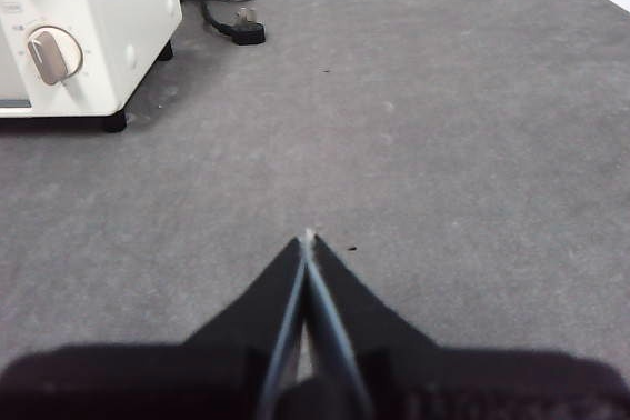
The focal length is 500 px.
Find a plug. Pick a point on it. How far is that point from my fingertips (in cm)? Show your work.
Where the fingertips would meet: pixel (309, 248), depth ≈ 13.4 cm
Plug: pixel (248, 31), depth ≈ 55.7 cm
Forward = object depth − fingertip depth = 55.7 − 13.4 = 42.3 cm
Right of the fingertips ≈ -6.8 cm
Down from the fingertips ≈ -15.9 cm
Distance = √(forward² + right² + down²) = √(42.3² + (-6.8)² + (-15.9)²) = 45.7 cm
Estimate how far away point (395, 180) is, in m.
0.347
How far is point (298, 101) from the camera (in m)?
0.446
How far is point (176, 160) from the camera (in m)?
0.374
